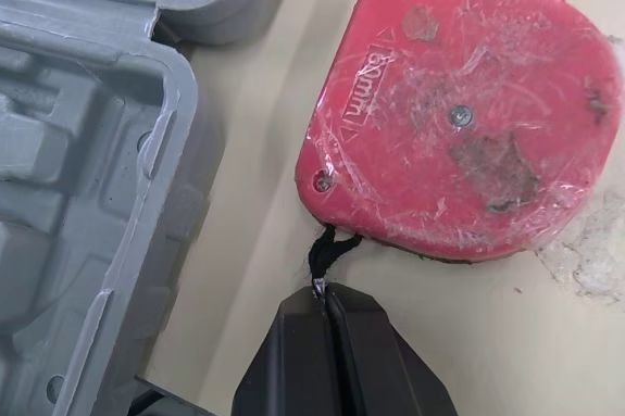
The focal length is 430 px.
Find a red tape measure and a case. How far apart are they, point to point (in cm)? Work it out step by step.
Red tape measure: pixel (462, 142), depth ≈ 8.4 cm
Case: pixel (28, 163), depth ≈ 10.9 cm
Difference in the image plane ≈ 10.0 cm
Depth difference = 10.9 - 8.4 = 2.5 cm
Straight-line distance = √(difference in the image plane² + depth difference²) = √(10.0² + 2.5²) = 10.3 cm
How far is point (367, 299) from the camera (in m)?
0.091
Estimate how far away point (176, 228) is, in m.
0.097
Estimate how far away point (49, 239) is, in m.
0.113
